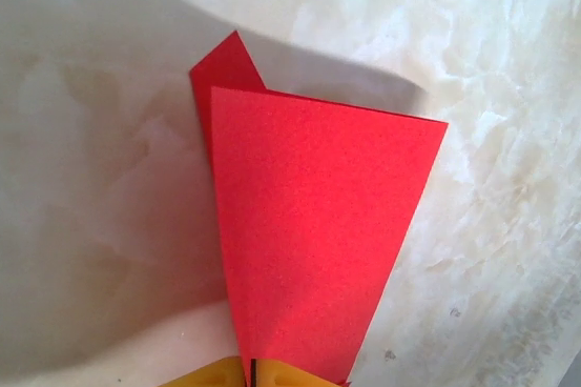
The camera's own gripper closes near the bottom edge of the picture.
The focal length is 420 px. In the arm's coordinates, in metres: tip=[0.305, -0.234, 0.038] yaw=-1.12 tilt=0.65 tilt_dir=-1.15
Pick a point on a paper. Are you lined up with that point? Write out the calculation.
Paper: at (318, 214)
Where the gripper would land if lowered straight down: (197, 321)
Offset right in the image ≈ 0.033 m
Offset up in the image ≈ 0.026 m
Image right, in the arm's axes = (cos(yaw), sin(yaw)) = (cos(-1.12), sin(-1.12)) = (0.436, -0.900)
Image up, in the arm's axes = (-sin(yaw), cos(yaw)) = (0.900, 0.436)
Move = offset right · image right + offset up · image up = 0.033 · (0.436, -0.900) + 0.026 · (0.900, 0.436) = (0.038, -0.018) m
Goal = tip + move = (0.305, -0.234) + (0.038, -0.018) = (0.343, -0.252) m
Distance to move = √(0.038² + (-0.018)²) = 0.042 m
Lined up (within 0.02 m)? 0.042 ≥ 0.02, so no
